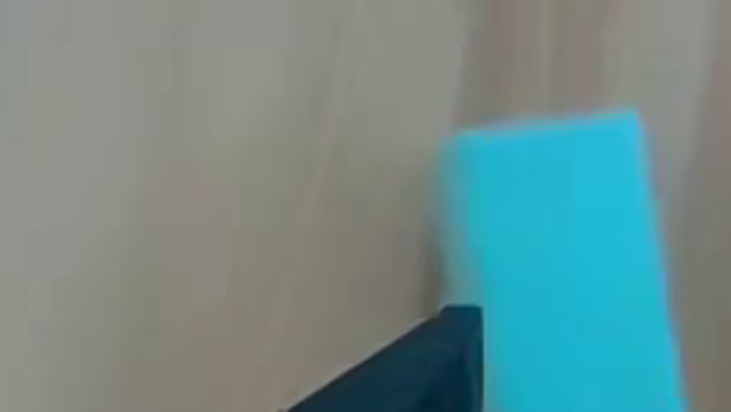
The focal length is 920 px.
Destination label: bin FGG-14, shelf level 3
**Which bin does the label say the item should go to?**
The label says it should go to bin FGG-14.

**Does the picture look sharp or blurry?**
Blurry

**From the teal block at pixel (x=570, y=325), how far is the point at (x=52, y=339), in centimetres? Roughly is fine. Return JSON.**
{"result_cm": 9}

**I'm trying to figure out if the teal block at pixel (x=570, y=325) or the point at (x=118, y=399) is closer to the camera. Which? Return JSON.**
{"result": "teal block at pixel (x=570, y=325)"}

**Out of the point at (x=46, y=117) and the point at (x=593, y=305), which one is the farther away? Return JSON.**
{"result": "point at (x=46, y=117)"}

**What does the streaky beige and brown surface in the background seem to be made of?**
It seems to be made of wood or a wood-look material.

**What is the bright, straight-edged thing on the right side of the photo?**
A plain blue block-like object

